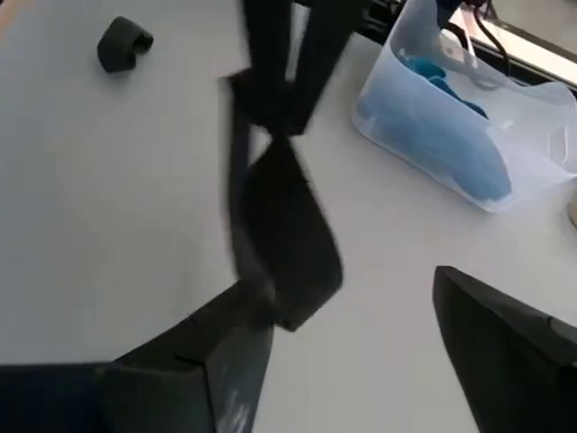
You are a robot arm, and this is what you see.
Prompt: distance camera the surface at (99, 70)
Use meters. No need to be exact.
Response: 0.29 meters

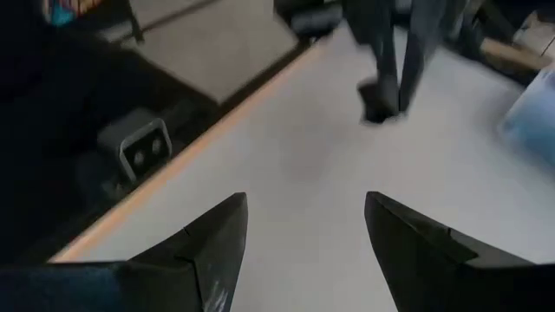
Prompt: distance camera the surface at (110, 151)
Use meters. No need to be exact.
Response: 0.21 meters

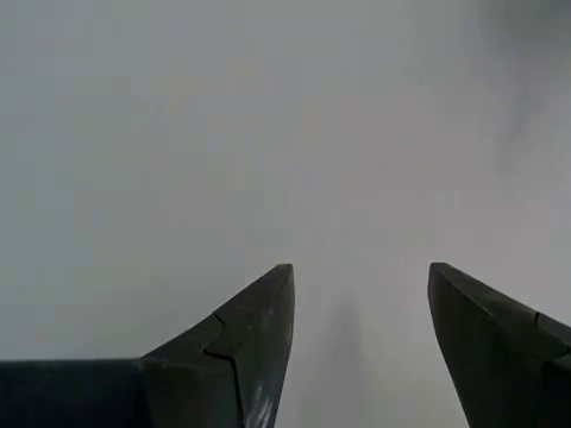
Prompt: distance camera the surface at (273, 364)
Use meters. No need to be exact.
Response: 0.08 meters

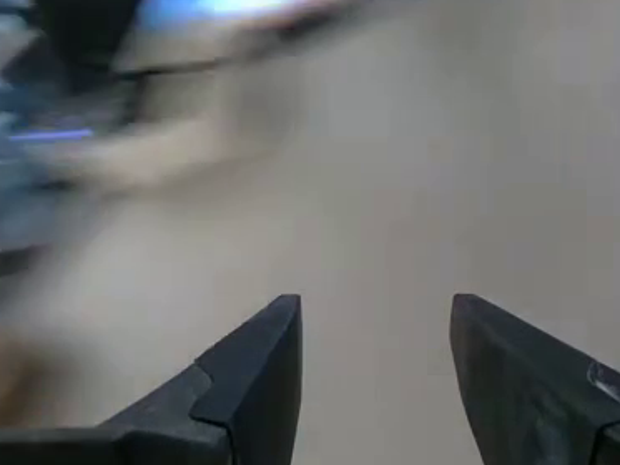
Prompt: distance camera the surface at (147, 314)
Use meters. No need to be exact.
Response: 0.37 meters

